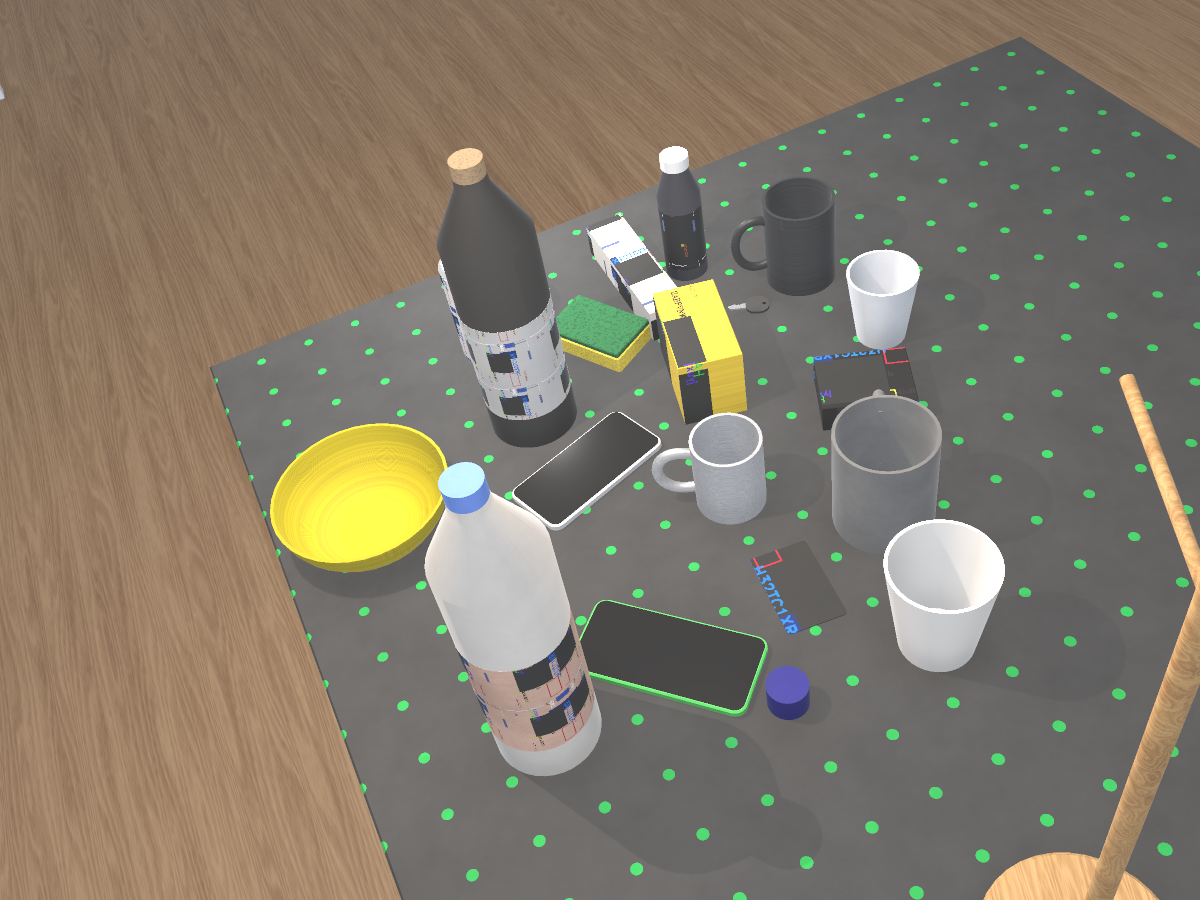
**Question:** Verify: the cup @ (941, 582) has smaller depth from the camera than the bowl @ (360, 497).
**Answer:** Yes

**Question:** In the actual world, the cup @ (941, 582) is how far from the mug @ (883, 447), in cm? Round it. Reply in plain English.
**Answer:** Between the cup @ (941, 582) and the mug @ (883, 447), the distance is 15 cm.

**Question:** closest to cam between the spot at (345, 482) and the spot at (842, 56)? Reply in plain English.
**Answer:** Out of the spot at (345, 482) and the spot at (842, 56), closest to the camera is the spot at (345, 482).

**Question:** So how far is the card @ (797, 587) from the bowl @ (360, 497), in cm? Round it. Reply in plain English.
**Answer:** Measured point to point, the card @ (797, 587) and the bowl @ (360, 497) are 44 cm apart.

